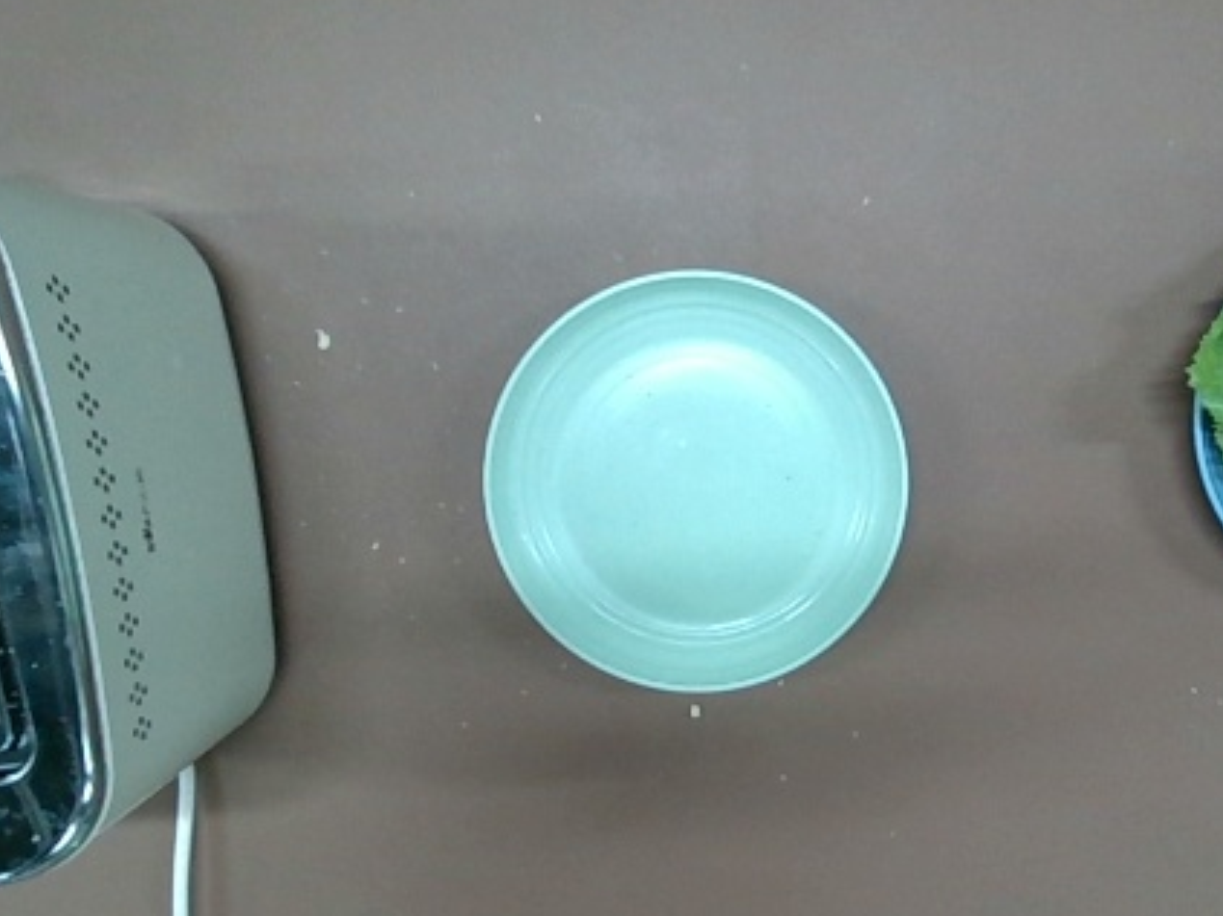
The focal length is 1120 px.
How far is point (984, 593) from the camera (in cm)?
57.0
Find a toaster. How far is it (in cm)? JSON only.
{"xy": [47, 616], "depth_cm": 37.0}
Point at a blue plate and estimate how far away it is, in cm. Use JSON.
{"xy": [698, 449], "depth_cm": 54.3}
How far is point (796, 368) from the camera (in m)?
0.53
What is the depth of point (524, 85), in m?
0.51
